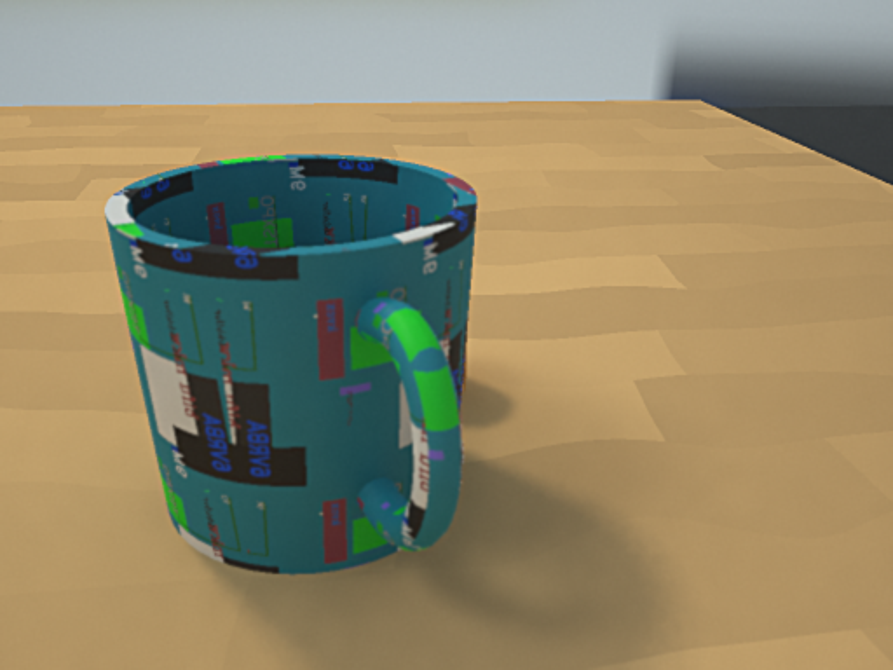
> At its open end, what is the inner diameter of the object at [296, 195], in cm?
8
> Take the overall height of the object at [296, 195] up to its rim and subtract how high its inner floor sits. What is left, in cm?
8
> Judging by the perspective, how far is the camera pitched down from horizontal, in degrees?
24
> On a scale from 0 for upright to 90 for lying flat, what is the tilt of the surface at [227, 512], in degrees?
3
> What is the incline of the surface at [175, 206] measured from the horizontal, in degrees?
88
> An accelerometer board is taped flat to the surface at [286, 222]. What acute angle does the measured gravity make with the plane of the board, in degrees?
3
